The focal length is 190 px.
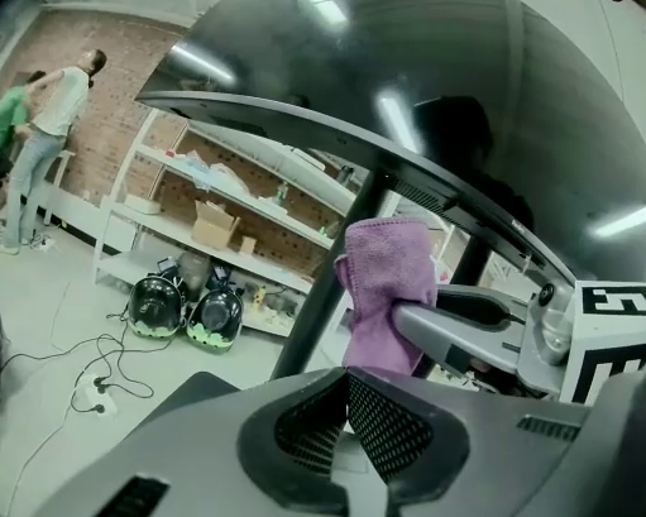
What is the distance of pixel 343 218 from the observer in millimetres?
2291

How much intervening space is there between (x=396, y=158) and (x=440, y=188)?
0.186ft

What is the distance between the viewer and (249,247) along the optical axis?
59.75 inches

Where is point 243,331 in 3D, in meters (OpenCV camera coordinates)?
(-0.717, 0.639, 1.570)

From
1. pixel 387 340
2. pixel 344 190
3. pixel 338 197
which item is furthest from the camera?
pixel 338 197

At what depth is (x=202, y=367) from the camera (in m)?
0.95

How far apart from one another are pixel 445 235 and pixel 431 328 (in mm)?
2484

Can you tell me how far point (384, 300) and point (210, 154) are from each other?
2223 mm

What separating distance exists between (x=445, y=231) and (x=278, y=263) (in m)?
2.07

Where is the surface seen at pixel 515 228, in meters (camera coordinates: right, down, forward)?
(0.205, -0.038, 0.147)

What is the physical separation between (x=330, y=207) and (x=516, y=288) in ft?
16.37

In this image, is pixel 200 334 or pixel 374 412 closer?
pixel 374 412

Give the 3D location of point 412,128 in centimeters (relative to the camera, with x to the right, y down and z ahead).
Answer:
(8.8, -13.5, 16.2)

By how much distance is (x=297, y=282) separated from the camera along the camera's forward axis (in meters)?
1.55

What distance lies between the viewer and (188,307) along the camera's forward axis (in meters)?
1.22

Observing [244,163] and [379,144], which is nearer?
[379,144]

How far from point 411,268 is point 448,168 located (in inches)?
4.58

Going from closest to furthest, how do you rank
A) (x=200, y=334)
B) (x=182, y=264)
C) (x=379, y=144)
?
(x=379, y=144), (x=200, y=334), (x=182, y=264)

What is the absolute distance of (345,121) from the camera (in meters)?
0.17

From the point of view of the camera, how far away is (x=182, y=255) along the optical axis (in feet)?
4.65

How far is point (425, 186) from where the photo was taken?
18.6 centimetres

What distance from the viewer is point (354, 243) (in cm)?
14.0
